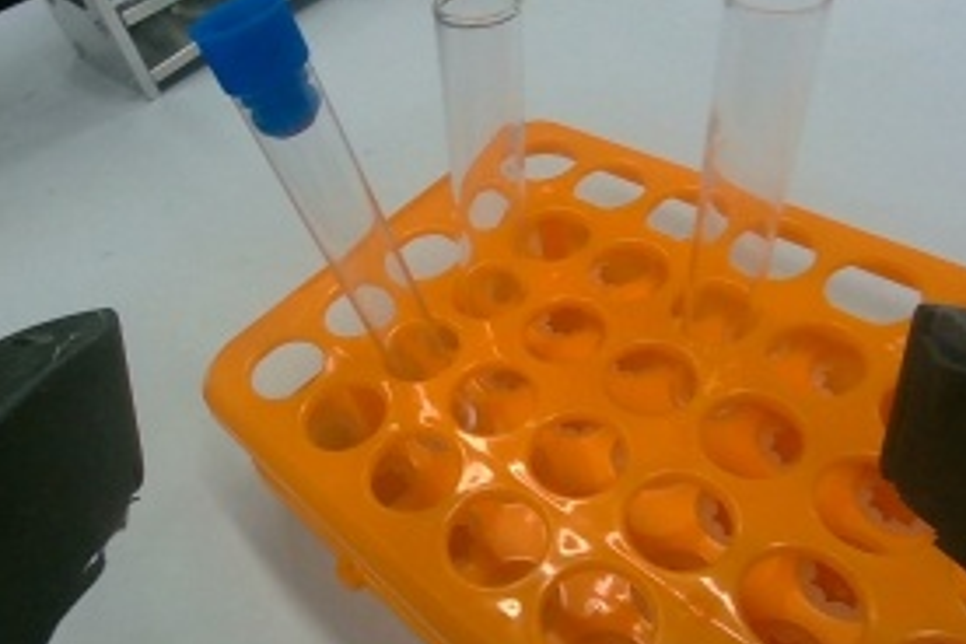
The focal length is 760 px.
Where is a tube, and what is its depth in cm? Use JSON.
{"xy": [246, 33], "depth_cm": 11.3}
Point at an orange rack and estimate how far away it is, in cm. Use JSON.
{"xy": [607, 505], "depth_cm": 13.5}
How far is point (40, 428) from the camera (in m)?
0.071
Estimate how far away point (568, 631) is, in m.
0.124
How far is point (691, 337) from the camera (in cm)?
15.7
